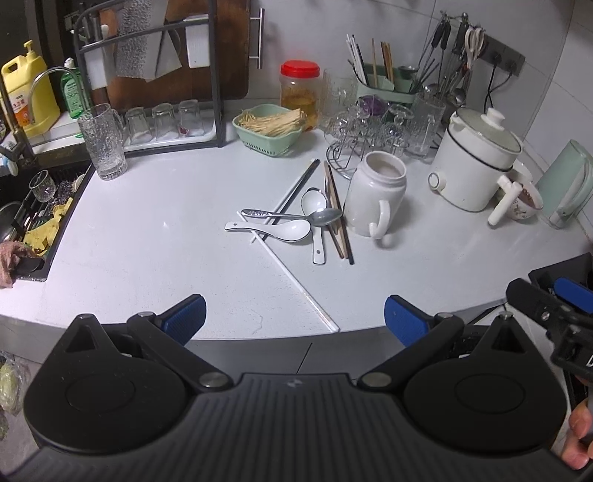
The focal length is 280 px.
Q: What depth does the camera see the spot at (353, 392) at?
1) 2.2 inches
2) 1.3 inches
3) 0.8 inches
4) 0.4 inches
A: 1
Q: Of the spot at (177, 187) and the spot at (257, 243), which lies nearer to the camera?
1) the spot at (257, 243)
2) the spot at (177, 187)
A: 1
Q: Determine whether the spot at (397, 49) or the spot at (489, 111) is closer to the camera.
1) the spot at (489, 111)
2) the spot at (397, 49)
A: 1
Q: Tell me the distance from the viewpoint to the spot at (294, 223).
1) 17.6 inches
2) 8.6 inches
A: 1
